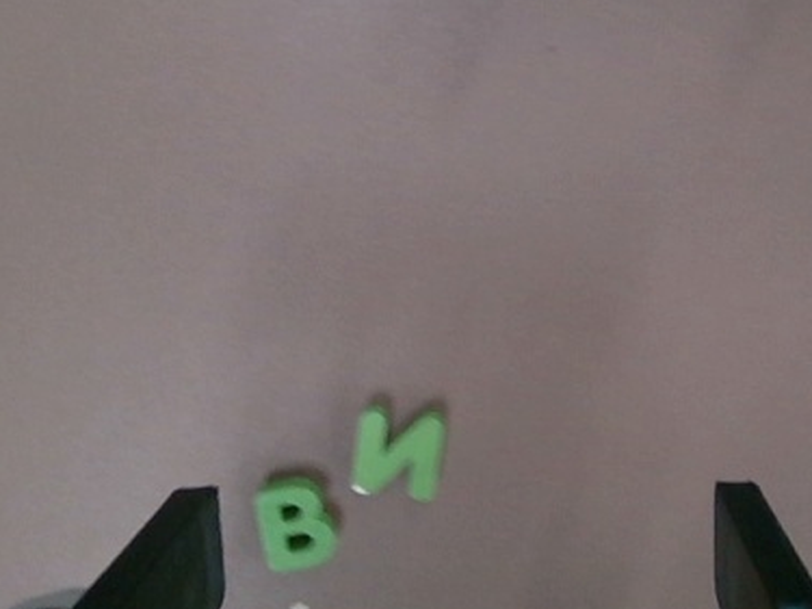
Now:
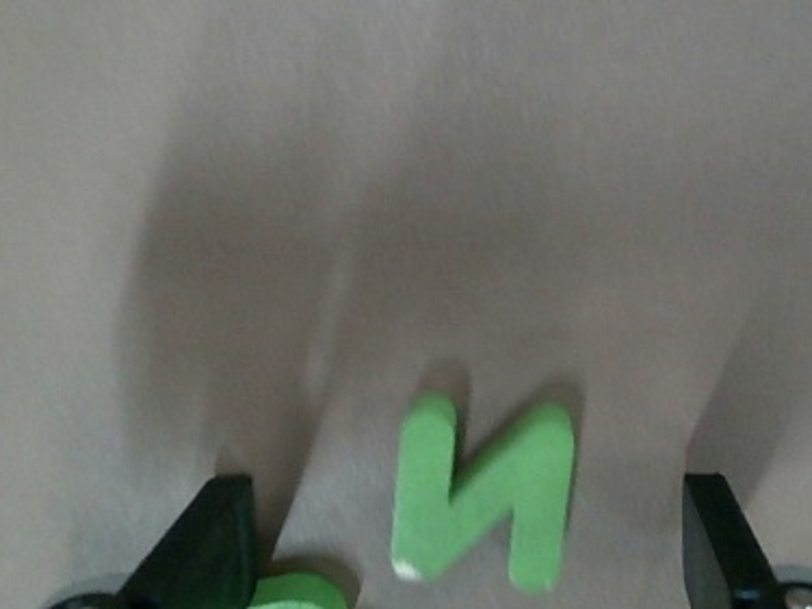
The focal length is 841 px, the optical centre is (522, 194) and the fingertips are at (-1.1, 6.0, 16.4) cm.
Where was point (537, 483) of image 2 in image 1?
[425, 448]
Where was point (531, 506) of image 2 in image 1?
[422, 459]
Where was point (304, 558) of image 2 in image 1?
[300, 468]
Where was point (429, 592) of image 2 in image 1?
[369, 497]
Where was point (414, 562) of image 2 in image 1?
[362, 485]
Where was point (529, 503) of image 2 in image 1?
[421, 458]
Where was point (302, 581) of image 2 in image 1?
[300, 480]
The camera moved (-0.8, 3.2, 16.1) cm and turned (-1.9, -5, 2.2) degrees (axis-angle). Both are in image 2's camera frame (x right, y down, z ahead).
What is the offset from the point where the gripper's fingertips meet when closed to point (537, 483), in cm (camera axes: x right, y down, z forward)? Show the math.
In image 1: (425, 448)
Lens distortion: small
With the camera's turn undone = (425, 448) rotated by (1.9, 5, -2.2) degrees = (508, 419)
Shift in y = 419 − 483 = -64 px
Pixels from centre = 419 − 194 = 225 px
Depth = (focal length × move down − pixels from centre × move ahead) ÷ shift = (841 × 3.2 − 225 × 16.1) ÷ (-64) = (2691.2 − 3622.5) ÷ (-64) = -931.3 ÷ (-64) = 14.6 cm
Right of the camera = (x − centre x) × depth ÷ focal length = (537 − 522) × 14.6 ÷ 841 = 0.3 cm
Down from the camera = (y − centre y) × depth ÷ focal length = (483 − 194) × 14.6 ÷ 841 = 5.0 cm
Offset = (right, down, depth) − fingertips = (0.3, 5.0, 14.6) − (-1.1, 6.0, 16.4) = (1.4, -1.0, -1.8) cm
Between the fingers? maybe
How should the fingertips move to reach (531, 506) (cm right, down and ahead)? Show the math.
In image 1: (422, 459)
Lens distortion: small
With the camera's turn undone = (422, 459) rotated by (1.9, 5, -2.2) degrees = (506, 429)
Shift in y = 429 − 506 = -77 px
Pixels from centre = 429 − 194 = 235 px
Depth = (focal length × move down − pixels from centre × move ahead) ÷ shift = (841 × 3.2 − 235 × 16.1) ÷ (-77) = (2691.2 − 3783.5) ÷ (-77) = -1092.3 ÷ (-77) = 14.2 cm
Right of the camera = (x − centre x) × depth ÷ focal length = (531 − 522) × 14.2 ÷ 841 = 0.2 cm
Down from the camera = (y − centre y) × depth ÷ focal length = (506 − 194) × 14.2 ÷ 841 = 5.3 cm
Offset = (right, down, depth) − fingertips = (0.2, 5.3, 14.2) − (-1.1, 6.0, 16.4) = (1.3, -0.7, -2.2) cm
Between the fingers? yes
